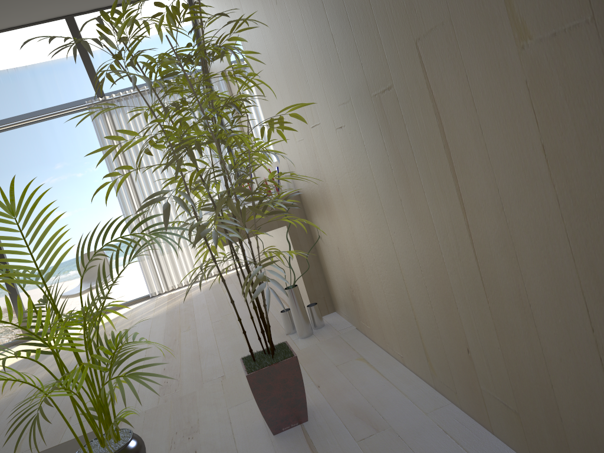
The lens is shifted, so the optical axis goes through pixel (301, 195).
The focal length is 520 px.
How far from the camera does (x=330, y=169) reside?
2377 mm

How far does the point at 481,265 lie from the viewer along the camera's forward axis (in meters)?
1.35

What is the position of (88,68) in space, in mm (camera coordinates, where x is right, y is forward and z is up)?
(-2065, 5043, 1227)

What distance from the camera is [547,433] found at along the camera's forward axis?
4.25ft

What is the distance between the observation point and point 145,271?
5.33 metres

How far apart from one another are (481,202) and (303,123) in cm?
142

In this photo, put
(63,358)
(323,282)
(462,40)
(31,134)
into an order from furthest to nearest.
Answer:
1. (31,134)
2. (63,358)
3. (323,282)
4. (462,40)

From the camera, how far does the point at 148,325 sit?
4298 millimetres

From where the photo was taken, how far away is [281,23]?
2.39 m

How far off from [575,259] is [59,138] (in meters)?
15.6

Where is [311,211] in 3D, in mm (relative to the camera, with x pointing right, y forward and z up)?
(55, 2973, -93)

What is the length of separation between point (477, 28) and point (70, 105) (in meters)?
5.01

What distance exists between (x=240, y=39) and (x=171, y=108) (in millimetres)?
386

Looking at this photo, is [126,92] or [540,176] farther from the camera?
[126,92]

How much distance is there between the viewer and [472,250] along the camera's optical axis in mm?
1372

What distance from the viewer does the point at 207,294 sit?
4.82 meters

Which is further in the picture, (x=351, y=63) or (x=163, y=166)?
(x=163, y=166)

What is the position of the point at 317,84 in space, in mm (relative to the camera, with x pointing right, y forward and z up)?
(65, 2172, 460)

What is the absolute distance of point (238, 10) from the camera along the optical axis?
10.5 ft

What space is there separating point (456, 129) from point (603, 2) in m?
0.51

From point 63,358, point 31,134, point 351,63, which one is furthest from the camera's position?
point 31,134

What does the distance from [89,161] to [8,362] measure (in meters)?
11.3

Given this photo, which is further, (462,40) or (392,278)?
(392,278)
